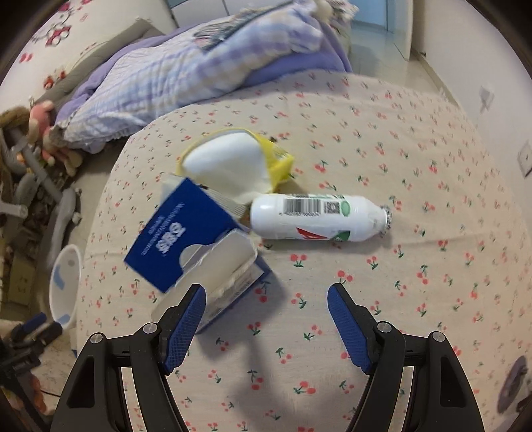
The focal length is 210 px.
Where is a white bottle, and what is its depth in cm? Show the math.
Position in the image: (316, 218)
Edges: (319, 240), (320, 194)
Size in pixels = √((320 - 319)² + (240 - 194)²) = 46 px
True size ≈ 3.6 cm
Distance = focal length · true size / size in pixels = 210 · 3.6 / 46 = 16.4 cm
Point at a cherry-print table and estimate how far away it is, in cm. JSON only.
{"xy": [415, 173], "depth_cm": 18.9}
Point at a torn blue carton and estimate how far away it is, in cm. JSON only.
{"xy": [186, 232], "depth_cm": 14.6}
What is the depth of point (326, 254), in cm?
17.4
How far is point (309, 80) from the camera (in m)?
0.270
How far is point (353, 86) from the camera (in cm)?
25.1
